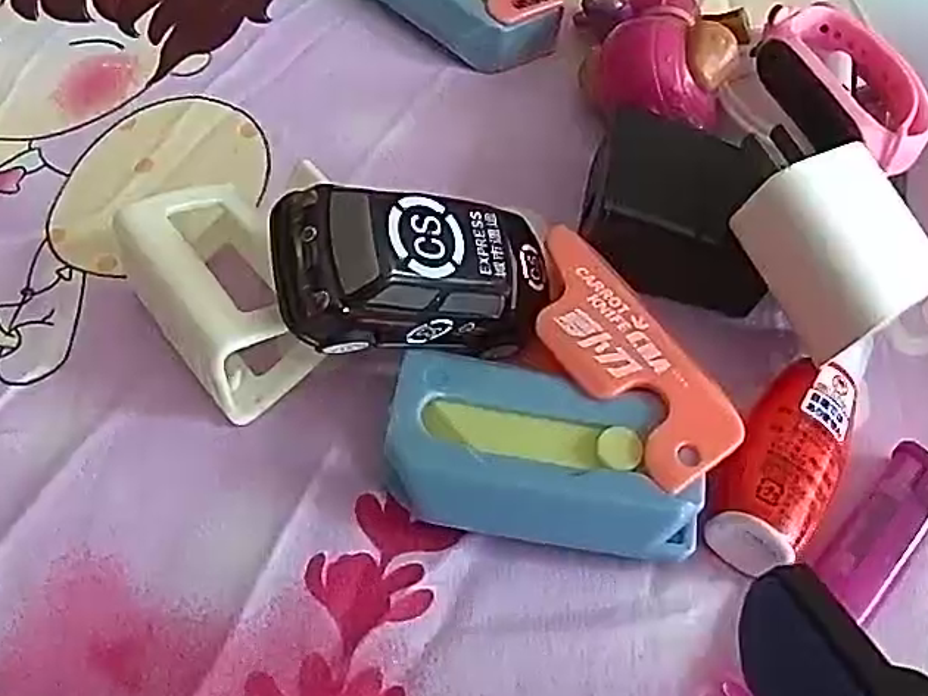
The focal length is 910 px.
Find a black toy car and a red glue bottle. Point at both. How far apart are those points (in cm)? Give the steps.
Black toy car: pixel (368, 267), depth ≈ 17.4 cm
Red glue bottle: pixel (769, 493), depth ≈ 17.5 cm
Gap across the image ≈ 9.8 cm
Depth gap = 17.5 − 17.4 = 0.1 cm
Straight-line distance = √(gap across the image² + depth gap²) = √(9.8² + 0.1²) = 9.8 cm
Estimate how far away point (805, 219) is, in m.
0.182
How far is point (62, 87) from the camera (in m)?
0.271
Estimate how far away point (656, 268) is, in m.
0.220
